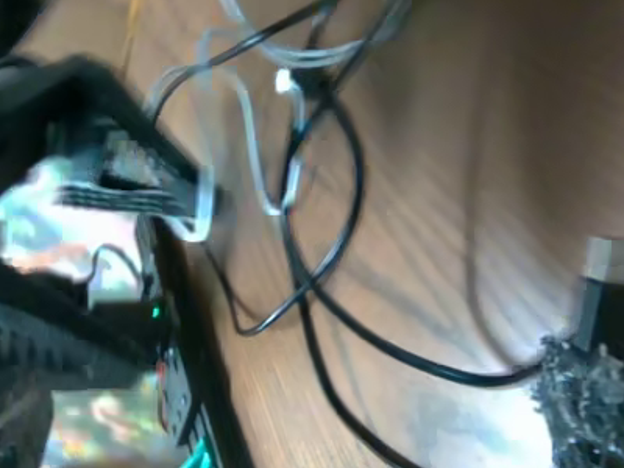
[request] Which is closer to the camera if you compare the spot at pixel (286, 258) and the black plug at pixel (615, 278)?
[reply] The black plug at pixel (615, 278)
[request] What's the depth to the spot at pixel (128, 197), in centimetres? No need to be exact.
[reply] 22 centimetres
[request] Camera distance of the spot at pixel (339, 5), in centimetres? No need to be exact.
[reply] 28 centimetres
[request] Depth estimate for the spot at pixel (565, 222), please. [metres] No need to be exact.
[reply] 0.16 metres
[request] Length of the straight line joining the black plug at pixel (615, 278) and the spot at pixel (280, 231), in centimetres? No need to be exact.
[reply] 22 centimetres
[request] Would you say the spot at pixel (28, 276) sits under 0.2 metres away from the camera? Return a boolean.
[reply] True
